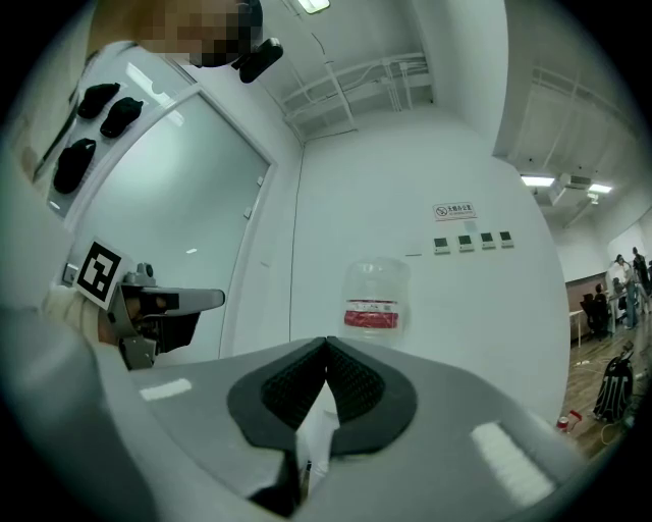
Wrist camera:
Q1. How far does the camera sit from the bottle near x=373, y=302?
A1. approx. 536 millimeters

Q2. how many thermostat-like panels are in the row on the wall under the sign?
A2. Four panels

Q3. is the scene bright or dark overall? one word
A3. Bright

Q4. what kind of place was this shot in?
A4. It's an indoor room with white walls, opening onto a larger area with a wood-look floor.

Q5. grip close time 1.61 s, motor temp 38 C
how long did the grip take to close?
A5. 1.61 s

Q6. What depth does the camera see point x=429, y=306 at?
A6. approx. 644 millimeters

